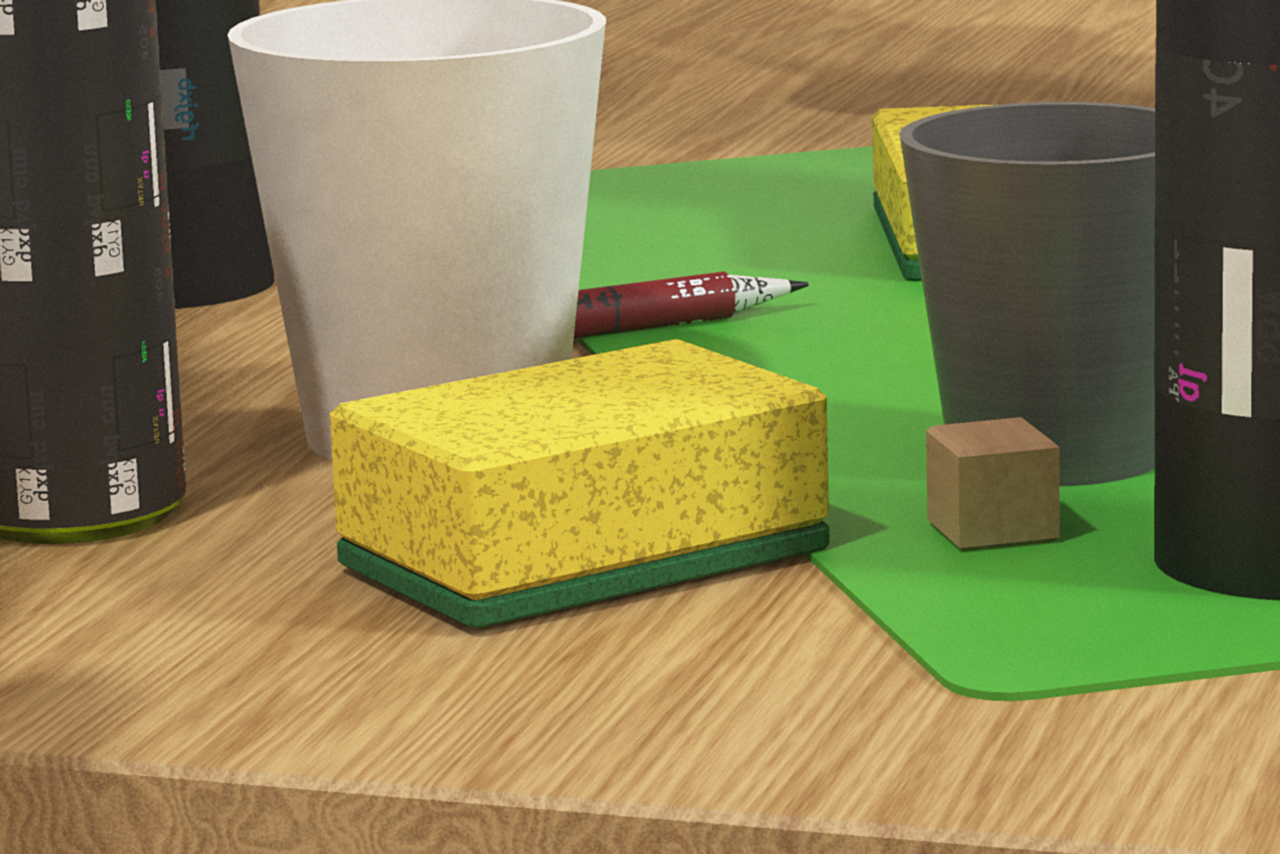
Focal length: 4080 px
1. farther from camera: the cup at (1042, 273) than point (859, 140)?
No.
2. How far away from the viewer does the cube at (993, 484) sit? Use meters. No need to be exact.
0.90 m.
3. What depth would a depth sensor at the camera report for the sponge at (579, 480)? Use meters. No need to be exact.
0.87 m.
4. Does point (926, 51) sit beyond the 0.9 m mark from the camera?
Yes.
